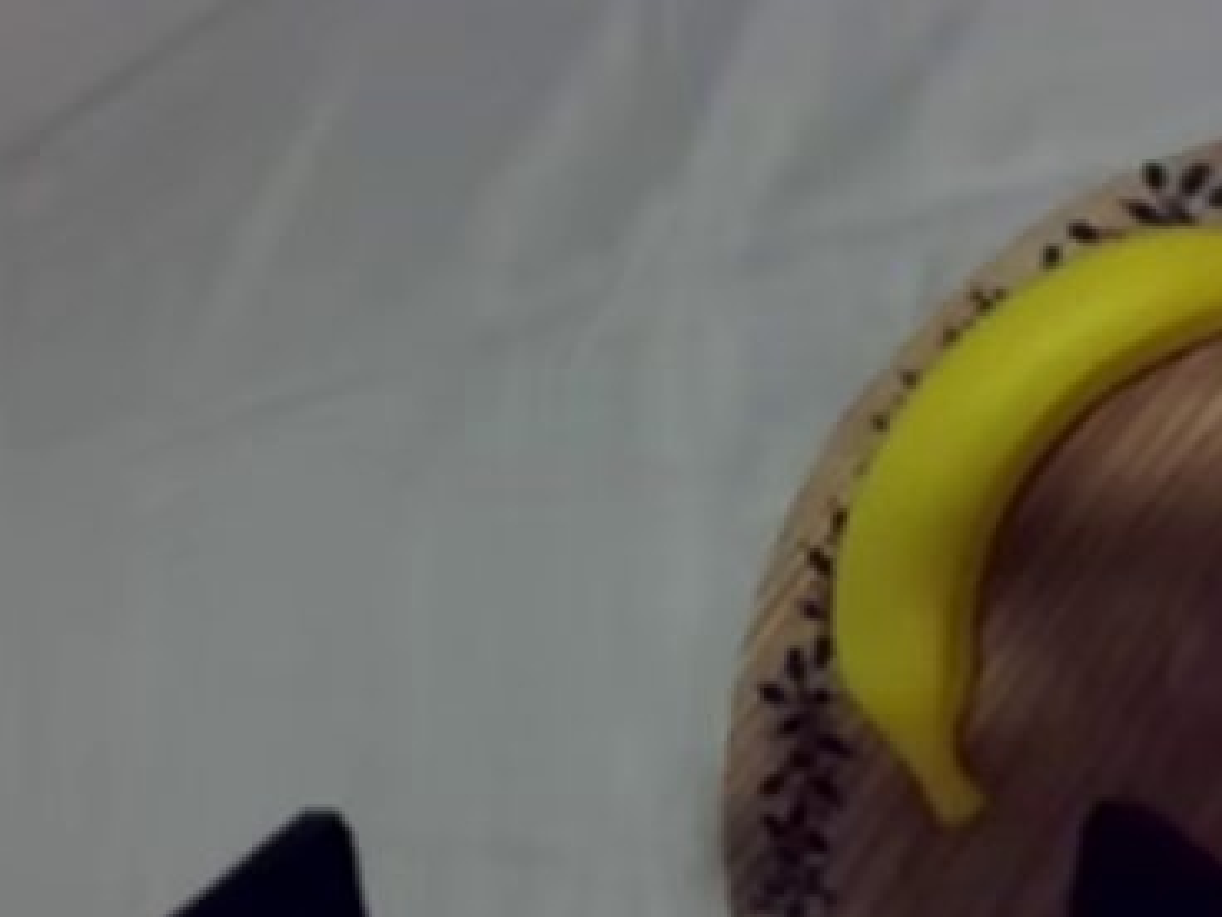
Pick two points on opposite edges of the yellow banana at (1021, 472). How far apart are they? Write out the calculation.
Physical size ≈ 12.9 cm
Endpoints: (871, 721), (1169, 230)
Size in the image = √((1169 - 871)² + (721 - 230)²) = 574 px
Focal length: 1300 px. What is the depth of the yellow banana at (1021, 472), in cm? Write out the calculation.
Distance from the camera = focal length · physical size / size in the image = 1300 · 12.9 / 574 = 29.2 cm
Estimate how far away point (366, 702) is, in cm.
41.5
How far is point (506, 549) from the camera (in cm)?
39.2
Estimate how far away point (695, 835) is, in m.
0.344
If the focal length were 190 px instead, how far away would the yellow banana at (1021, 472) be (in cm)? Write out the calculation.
Distance from the camera = focal length · physical size / size in the image = 190 · 12.9 / 574 = 4.3 cm
